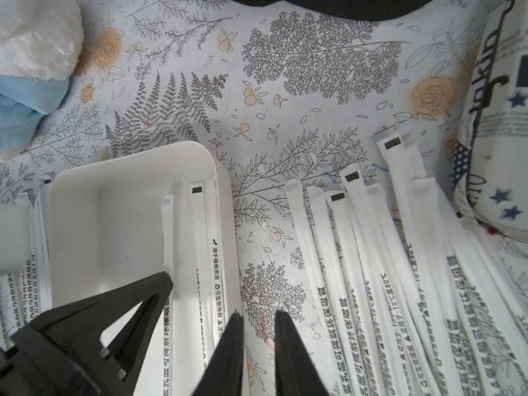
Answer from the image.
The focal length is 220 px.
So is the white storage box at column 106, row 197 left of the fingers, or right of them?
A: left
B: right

A

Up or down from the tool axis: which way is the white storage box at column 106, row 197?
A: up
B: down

B

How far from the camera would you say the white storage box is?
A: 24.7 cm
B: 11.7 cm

A

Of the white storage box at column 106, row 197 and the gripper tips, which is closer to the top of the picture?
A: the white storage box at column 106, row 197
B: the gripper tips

A

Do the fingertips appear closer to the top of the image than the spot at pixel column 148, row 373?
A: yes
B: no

A

